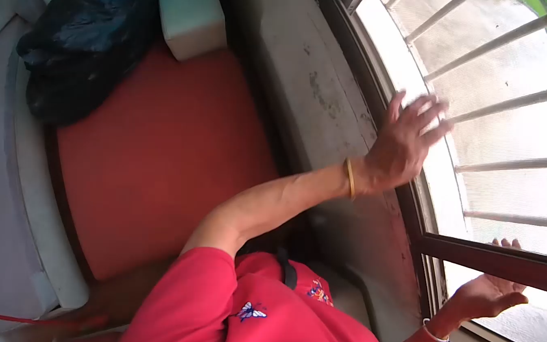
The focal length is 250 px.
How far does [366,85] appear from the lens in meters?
0.42

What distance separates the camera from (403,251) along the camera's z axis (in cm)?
45.7

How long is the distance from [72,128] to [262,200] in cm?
95.3

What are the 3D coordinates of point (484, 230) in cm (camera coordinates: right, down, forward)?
(54.6, 13.5, 46.9)

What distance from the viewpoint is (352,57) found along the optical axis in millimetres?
423

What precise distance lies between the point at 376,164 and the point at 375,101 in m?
0.16

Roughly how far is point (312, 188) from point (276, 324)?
0.573 feet

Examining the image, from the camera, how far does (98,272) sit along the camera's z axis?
78.2cm

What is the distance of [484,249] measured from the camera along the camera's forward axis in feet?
0.73

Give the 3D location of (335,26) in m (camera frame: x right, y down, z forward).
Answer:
(0.115, -0.289, 0.427)

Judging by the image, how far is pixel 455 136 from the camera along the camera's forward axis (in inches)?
19.25

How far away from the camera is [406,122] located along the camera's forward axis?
0.928 feet

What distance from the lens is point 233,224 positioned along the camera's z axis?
0.29m

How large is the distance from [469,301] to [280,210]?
0.30m

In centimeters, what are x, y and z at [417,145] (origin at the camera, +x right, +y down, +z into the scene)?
(17.3, -3.6, 26.9)

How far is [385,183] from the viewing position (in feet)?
1.00
